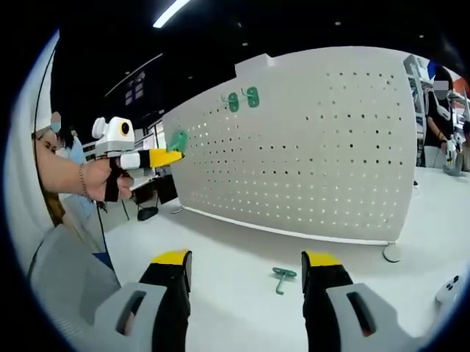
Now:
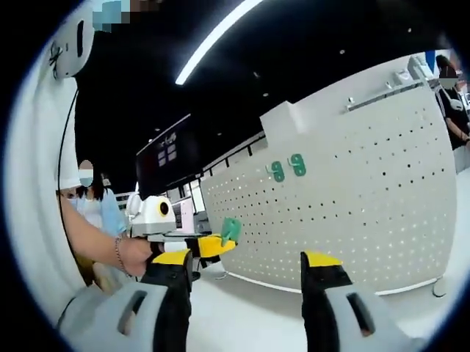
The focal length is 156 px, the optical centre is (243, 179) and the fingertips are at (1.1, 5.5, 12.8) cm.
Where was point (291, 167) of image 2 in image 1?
[245, 98]
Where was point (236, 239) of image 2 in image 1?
[182, 150]
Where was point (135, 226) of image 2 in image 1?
[98, 148]
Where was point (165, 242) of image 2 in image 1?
[121, 155]
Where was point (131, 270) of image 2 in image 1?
[92, 193]
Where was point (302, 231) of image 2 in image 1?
[256, 161]
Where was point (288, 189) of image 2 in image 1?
[241, 119]
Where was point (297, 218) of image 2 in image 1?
[249, 147]
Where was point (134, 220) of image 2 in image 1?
[98, 142]
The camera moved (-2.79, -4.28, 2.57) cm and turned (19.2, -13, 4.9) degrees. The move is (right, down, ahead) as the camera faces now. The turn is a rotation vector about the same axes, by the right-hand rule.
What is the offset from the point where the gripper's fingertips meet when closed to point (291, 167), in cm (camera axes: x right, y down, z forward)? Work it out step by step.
Same point in image 1: (245, 98)
Lens distortion: too large to triangulate
Estimated depth ≈ 30.3 cm
Right of the camera ≈ 9.6 cm
Down from the camera ≈ -2.5 cm
From the fingertips = (right, down, depth) - fingertips = (9.6, -2.5, 30.3) - (1.1, 5.5, 12.8) = (8.5, -8.0, 17.5) cm
Would the fingertips close on that exact spot? no
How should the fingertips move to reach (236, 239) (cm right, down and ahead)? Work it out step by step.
Same point in image 1: (182, 150)
Lens distortion: too large to triangulate
Estimated depth ≈ 19.7 cm
Right of the camera ≈ -1.0 cm
Down from the camera ≈ 8.0 cm
From the fingertips = (right, down, depth) - fingertips = (-1.0, 8.0, 19.7) - (1.1, 5.5, 12.8) = (-2.1, 2.5, 6.9) cm
Would the fingertips close on that exact spot? no
